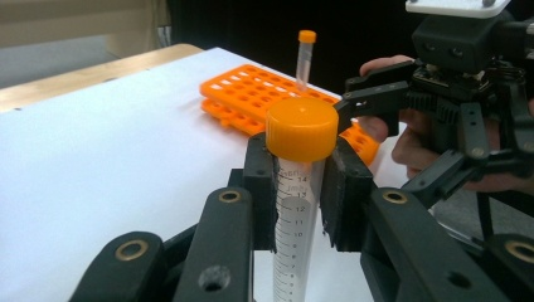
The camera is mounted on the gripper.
I'm curious, is the orange cap near (301, 120) narrower than 5cm?
=> Yes
Does the orange cap near (301, 120) have to move farther from or closer to the camera to get to the orange rack near (242, 91)?
=> farther
